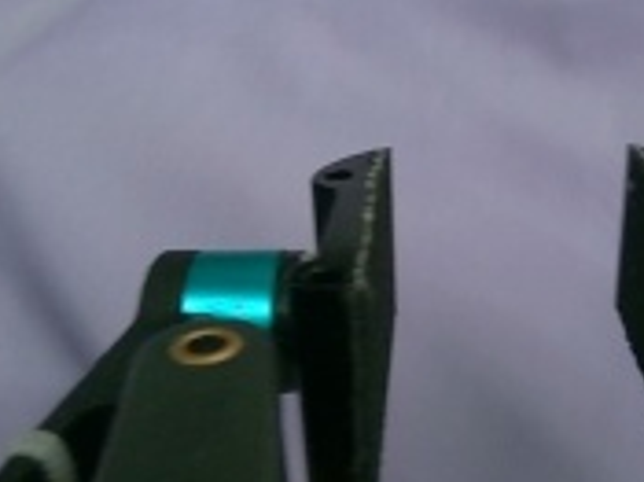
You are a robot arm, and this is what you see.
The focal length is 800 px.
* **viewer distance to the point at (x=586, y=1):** 20.5cm.
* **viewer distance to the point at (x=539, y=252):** 16.3cm.
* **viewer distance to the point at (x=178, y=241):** 18.1cm.
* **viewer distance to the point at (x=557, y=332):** 15.1cm.
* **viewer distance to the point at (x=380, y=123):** 19.2cm.
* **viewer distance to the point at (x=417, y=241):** 17.0cm.
